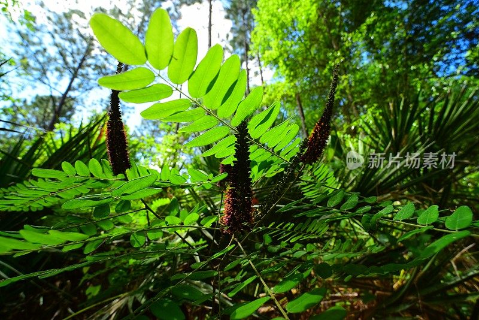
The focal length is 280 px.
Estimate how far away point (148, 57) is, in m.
0.180
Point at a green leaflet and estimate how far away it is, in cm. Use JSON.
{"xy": [159, 39], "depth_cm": 18.0}
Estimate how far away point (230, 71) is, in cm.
20.0
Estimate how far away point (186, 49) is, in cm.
18.4
